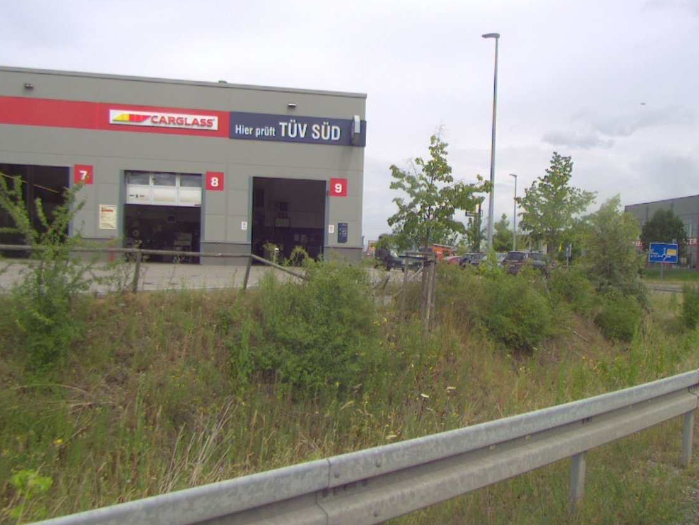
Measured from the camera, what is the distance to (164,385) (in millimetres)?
8979

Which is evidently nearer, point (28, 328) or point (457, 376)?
point (28, 328)

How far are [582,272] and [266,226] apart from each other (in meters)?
18.1

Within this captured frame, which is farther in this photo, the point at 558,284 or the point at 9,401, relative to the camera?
the point at 558,284

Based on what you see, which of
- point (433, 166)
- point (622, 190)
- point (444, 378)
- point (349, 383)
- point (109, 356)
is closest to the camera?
point (109, 356)

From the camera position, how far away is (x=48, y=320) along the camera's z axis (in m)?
8.04

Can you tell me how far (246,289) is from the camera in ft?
40.2

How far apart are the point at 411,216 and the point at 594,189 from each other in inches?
358

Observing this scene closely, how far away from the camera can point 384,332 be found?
13.0 metres

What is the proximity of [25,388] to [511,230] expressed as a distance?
4962 cm

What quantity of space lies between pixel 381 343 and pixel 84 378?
599 centimetres

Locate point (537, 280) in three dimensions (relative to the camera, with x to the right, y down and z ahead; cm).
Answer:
(599, 55, 1986)

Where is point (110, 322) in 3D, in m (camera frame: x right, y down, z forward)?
(-3.74, 0.90, 9.83)

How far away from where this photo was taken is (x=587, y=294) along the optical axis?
22411 millimetres

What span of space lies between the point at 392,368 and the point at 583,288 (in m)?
13.2

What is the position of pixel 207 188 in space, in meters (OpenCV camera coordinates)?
(-5.65, -2.82, 25.09)

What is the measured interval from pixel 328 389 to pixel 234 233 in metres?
15.7

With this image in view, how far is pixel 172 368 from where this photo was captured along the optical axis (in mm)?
9629

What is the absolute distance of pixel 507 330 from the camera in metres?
16.0

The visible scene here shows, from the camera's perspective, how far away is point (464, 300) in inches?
643

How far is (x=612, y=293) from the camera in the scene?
72.9 feet

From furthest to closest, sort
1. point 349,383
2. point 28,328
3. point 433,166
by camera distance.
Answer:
point 433,166, point 349,383, point 28,328
